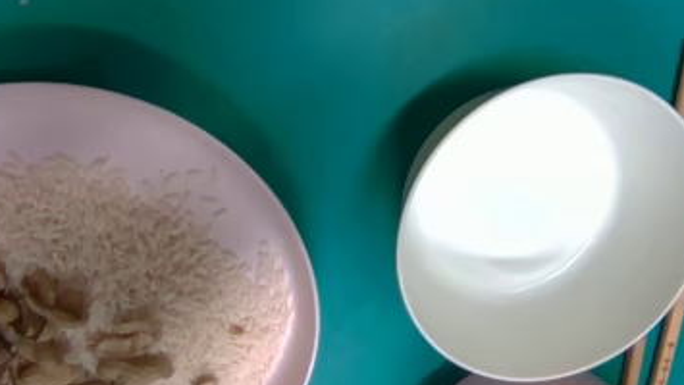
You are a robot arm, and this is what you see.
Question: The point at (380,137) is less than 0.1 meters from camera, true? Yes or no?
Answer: No.

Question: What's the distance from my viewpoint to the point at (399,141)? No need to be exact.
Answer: 0.25 meters.

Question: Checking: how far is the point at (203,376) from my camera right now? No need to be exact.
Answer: 0.27 meters.

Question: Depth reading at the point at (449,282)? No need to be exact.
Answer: 0.26 meters.

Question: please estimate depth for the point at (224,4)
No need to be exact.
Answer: 0.23 meters.

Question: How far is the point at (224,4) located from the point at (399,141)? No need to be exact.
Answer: 0.08 meters.

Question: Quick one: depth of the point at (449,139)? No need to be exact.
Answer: 0.21 meters.

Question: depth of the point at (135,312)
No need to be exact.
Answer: 0.24 meters.

